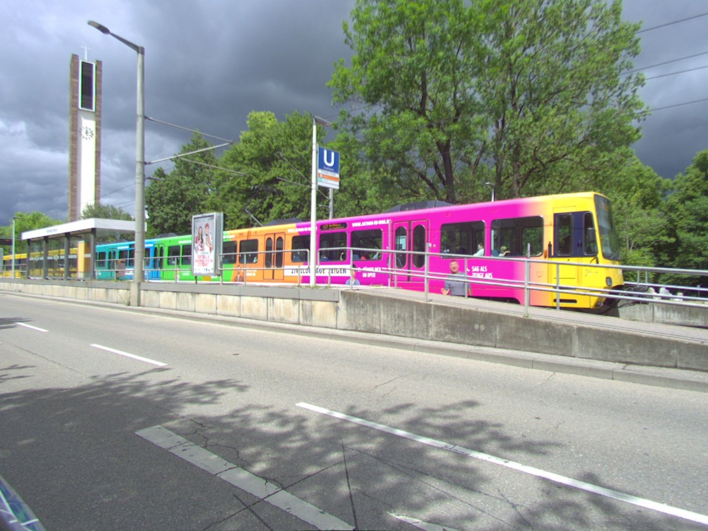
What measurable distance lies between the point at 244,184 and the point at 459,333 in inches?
963

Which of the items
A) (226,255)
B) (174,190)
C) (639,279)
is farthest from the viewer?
(174,190)

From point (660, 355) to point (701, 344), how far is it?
1.52 ft

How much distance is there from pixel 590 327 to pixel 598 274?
18.8ft

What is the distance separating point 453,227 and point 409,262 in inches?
101

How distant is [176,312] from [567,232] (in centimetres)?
1159

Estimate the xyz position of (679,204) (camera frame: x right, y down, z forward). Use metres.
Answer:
(39.00, -7.16, 53.99)

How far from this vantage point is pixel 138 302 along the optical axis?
16.0 meters

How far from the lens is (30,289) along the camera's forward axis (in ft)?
83.9

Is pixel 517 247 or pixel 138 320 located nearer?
pixel 138 320

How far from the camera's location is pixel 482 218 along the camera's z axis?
13.4 metres

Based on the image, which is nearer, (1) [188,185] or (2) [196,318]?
(2) [196,318]

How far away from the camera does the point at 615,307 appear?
12.2 metres

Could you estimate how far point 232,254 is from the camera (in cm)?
1253

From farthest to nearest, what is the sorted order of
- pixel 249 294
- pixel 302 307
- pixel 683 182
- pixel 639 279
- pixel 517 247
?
1. pixel 683 182
2. pixel 517 247
3. pixel 639 279
4. pixel 249 294
5. pixel 302 307

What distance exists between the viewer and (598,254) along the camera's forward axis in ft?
37.4

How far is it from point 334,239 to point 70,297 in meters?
13.1

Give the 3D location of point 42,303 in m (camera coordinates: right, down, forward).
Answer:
(-13.97, 1.67, 19.47)

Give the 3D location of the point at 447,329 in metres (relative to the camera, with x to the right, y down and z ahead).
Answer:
(1.66, 1.11, 7.93)

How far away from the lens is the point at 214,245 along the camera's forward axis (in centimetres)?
1299

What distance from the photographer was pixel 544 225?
47.7ft

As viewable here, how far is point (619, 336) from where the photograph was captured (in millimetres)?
6225

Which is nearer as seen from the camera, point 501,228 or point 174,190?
point 501,228
